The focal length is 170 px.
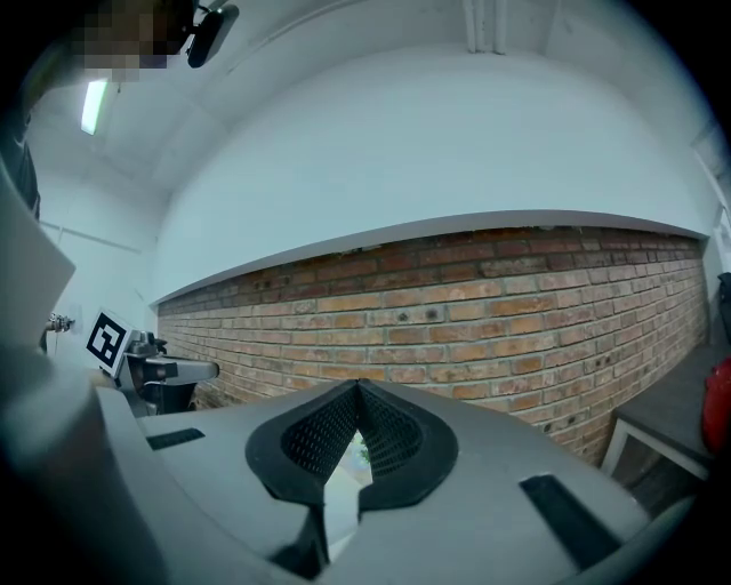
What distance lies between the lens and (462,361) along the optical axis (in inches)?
17.34

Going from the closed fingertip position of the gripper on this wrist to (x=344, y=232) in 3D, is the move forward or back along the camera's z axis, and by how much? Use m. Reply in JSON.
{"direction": "forward", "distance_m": 0.346}

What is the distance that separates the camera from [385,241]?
0.50 meters

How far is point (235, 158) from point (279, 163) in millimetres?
572

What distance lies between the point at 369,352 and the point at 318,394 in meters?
0.46

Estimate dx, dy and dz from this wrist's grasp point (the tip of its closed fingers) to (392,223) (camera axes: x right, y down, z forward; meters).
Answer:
(0.078, -0.229, 0.307)

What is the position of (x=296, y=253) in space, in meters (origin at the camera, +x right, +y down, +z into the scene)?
(-0.223, -0.134, 0.542)

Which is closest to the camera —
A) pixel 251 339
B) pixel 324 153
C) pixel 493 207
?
pixel 493 207

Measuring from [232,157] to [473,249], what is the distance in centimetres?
148.8

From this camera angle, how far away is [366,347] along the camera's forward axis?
536 mm

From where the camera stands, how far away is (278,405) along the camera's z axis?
0.07m

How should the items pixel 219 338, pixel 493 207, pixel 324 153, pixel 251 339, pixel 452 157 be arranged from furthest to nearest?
1. pixel 219 338
2. pixel 251 339
3. pixel 324 153
4. pixel 452 157
5. pixel 493 207

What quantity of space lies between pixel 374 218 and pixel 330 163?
0.30 metres

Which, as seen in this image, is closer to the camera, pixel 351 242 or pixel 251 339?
pixel 351 242

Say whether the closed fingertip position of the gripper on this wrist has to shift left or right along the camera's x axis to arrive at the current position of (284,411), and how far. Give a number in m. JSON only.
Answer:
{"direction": "left", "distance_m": 0.030}

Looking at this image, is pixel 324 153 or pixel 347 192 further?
pixel 324 153

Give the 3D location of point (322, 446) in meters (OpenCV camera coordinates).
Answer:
(-0.022, 0.081, 0.073)

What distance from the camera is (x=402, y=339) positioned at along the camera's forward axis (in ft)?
1.65

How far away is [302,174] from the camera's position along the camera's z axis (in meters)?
0.55

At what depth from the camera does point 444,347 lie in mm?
462

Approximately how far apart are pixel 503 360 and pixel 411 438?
525 millimetres

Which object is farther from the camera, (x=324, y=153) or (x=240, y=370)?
(x=240, y=370)

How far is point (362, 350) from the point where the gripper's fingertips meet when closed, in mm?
451

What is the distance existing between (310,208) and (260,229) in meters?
0.23

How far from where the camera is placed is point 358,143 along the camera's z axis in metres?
0.49

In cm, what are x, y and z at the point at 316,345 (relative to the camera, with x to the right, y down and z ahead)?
(-16.8, 18.7, 59.3)

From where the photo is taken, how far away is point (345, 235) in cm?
45.4
